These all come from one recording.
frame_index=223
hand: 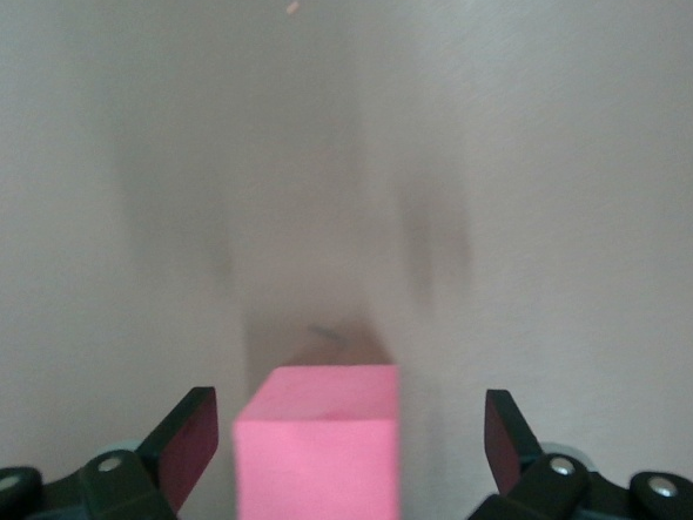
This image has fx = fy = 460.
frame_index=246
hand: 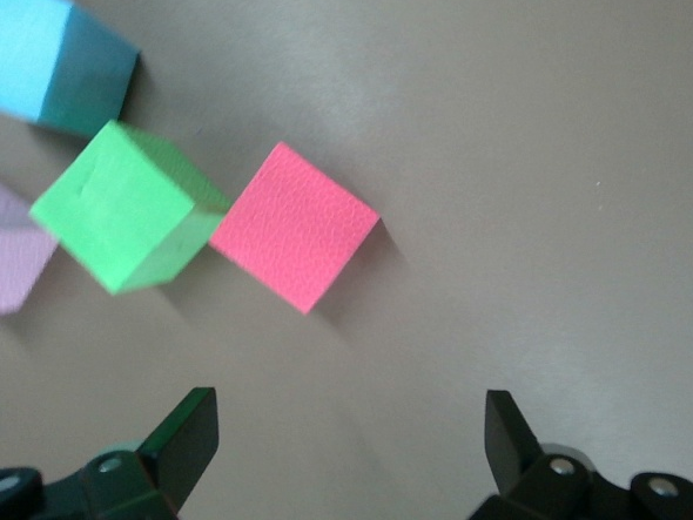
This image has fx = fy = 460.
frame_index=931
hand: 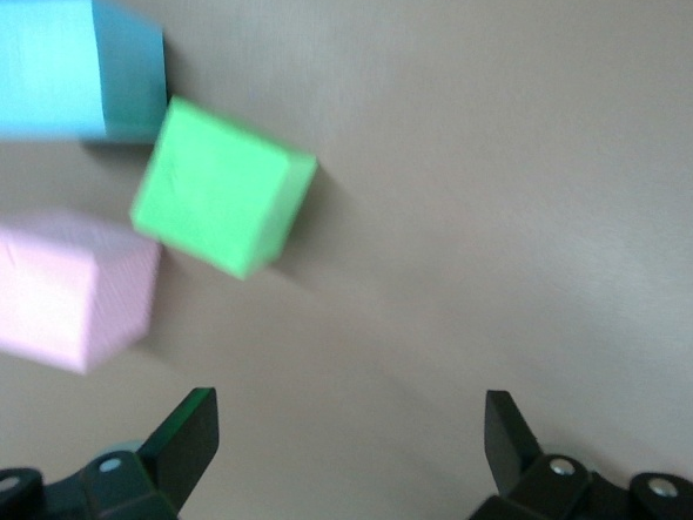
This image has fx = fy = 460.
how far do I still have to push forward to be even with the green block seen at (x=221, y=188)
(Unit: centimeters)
5.8 cm
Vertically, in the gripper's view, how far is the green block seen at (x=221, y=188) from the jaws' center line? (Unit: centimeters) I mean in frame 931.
Up 8.3 cm
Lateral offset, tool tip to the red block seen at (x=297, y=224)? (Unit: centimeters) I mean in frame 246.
Left 3.0 cm
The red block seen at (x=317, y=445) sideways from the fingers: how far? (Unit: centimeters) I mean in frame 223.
Left 1.2 cm
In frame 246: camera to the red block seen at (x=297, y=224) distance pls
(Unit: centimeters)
22.2 cm
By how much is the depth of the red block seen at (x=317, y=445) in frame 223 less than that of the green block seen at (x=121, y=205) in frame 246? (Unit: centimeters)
6.1 cm
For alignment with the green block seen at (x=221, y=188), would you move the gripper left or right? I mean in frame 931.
Left
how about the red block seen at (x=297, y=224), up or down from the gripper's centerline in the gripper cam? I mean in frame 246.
Up
